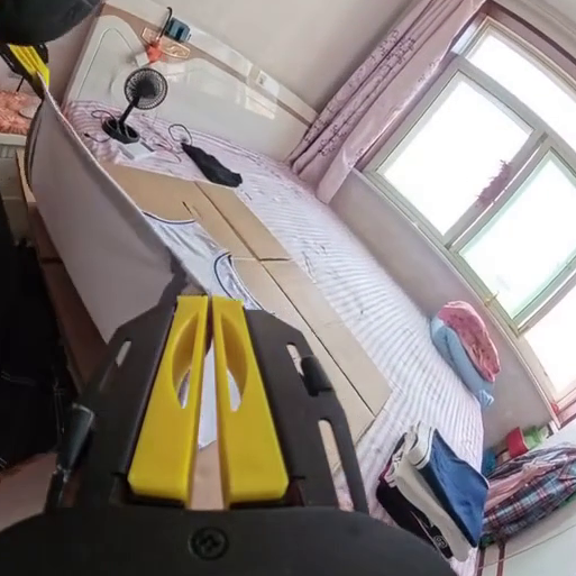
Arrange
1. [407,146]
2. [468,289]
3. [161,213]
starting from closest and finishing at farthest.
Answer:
[161,213] < [468,289] < [407,146]

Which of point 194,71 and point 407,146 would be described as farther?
point 407,146

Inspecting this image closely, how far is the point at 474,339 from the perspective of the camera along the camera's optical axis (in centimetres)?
206.7

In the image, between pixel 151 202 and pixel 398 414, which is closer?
pixel 151 202

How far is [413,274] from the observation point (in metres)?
2.624

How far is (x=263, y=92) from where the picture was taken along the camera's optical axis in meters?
2.109

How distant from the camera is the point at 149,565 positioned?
3.6cm

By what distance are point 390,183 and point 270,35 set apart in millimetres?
1685

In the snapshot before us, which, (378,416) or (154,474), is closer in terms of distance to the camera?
(154,474)

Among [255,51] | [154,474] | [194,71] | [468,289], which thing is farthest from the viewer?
[468,289]

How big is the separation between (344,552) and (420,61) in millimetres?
3171

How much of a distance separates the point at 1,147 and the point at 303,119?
2377mm

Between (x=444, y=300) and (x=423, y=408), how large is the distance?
137.7cm

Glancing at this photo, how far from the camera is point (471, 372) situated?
203.4 cm

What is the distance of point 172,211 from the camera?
1.031m

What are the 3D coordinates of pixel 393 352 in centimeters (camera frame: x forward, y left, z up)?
(155.9, -53.7, -30.9)

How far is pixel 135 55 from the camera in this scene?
1253 mm

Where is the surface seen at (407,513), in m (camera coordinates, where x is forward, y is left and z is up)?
(0.742, -0.370, -0.612)

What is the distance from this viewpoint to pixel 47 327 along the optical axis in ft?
1.547

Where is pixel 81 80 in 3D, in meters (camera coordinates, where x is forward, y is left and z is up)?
(1.128, 0.934, 1.044)

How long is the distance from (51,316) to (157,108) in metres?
1.576

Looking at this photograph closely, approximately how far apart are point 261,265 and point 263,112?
166.7 centimetres

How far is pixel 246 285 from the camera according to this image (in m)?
1.008
